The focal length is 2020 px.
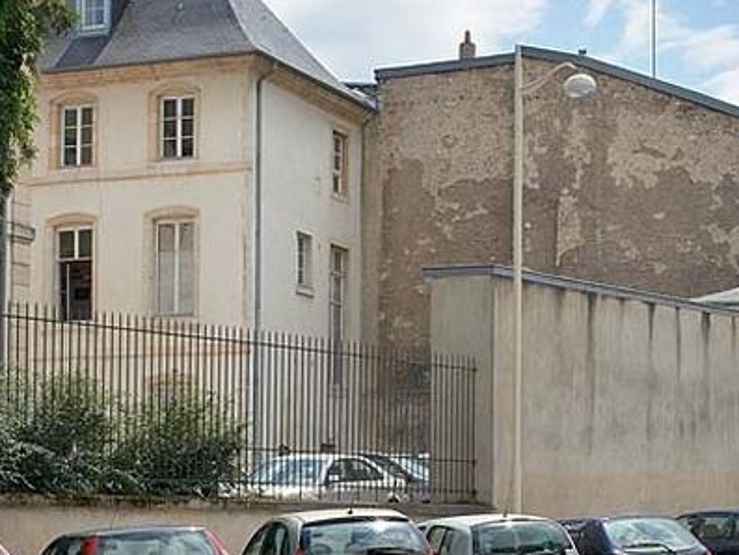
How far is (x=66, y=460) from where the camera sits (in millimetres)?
23218

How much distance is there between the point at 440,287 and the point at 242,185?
18.4 m

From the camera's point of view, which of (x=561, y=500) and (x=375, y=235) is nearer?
(x=561, y=500)

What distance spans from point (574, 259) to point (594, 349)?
20.5m

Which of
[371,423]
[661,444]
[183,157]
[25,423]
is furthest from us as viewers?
[183,157]

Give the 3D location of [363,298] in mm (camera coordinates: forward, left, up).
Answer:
(52670, 144, -558)

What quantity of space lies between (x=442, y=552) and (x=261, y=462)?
4.90 m

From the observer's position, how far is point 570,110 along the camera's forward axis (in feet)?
169

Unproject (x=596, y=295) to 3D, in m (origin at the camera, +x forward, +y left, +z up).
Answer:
(31.37, -3.54, -0.28)

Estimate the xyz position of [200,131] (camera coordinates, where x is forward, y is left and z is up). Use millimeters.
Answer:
(47750, 3999, 3453)

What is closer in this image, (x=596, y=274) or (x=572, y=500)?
(x=572, y=500)

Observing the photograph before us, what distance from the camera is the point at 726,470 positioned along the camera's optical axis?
3473 cm

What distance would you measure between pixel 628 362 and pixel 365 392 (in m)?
6.20

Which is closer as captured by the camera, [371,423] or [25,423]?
[25,423]

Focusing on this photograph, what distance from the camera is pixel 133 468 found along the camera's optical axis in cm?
2414

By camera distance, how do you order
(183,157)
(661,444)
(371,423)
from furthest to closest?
(183,157) > (661,444) > (371,423)

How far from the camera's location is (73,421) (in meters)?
23.6

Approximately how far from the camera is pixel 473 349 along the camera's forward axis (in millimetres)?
28980

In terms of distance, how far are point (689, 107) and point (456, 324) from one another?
2399 centimetres

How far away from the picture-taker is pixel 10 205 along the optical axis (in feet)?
118

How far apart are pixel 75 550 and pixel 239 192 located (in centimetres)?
2987

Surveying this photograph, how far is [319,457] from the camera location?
26.5 m

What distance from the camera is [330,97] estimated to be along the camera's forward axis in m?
50.2
